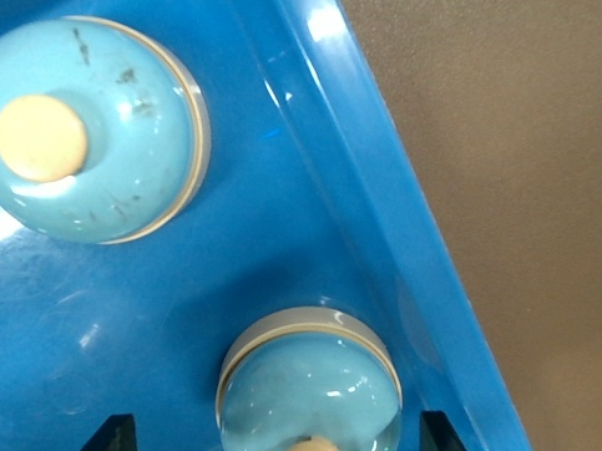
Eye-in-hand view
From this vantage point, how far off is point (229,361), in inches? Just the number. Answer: 6.2
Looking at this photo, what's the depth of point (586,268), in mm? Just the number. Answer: 167
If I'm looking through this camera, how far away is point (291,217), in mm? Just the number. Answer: 158
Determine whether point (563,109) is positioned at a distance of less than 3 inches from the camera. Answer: No
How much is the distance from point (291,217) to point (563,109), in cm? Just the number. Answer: 9.5
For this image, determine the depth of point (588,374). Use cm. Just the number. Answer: 17.7
